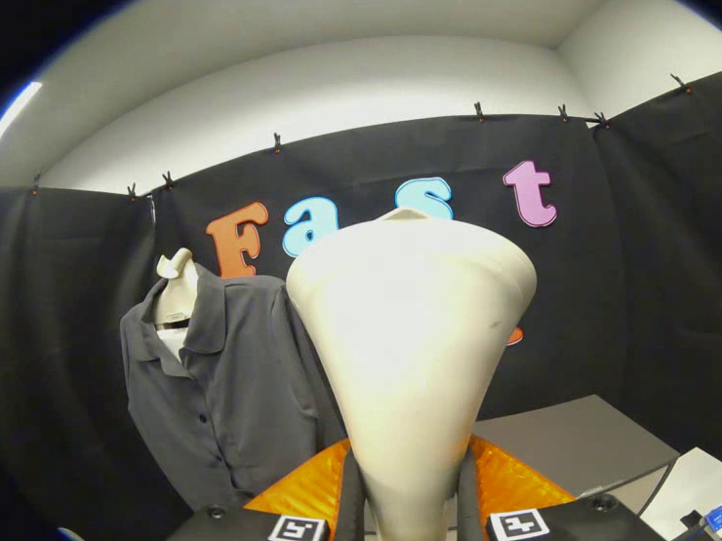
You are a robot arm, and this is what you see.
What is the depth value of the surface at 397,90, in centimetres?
I'd say 134.9 centimetres.
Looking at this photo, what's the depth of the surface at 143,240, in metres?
About 1.242 metres from the camera.
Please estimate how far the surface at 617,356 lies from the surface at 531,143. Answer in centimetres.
I get 108.8 centimetres.
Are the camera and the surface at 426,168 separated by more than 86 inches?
no
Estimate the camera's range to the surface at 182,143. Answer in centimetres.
Approximately 146.8 centimetres.
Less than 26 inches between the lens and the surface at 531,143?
no
